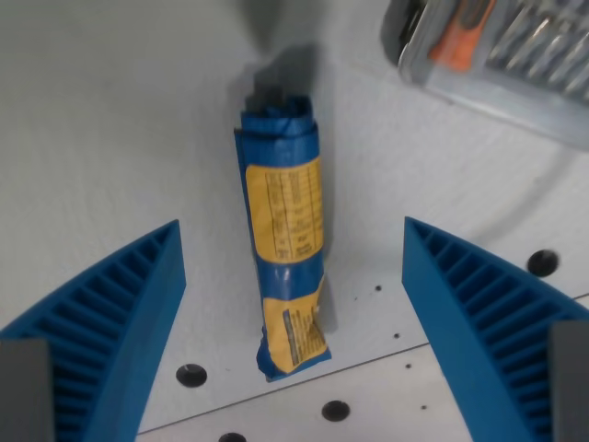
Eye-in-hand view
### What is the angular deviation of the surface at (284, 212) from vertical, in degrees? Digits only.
77

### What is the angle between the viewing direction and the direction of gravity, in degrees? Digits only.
27

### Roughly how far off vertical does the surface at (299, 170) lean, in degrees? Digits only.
74

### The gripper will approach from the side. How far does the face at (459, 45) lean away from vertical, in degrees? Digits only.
88

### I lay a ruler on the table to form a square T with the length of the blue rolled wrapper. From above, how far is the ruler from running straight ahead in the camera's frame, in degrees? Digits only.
86

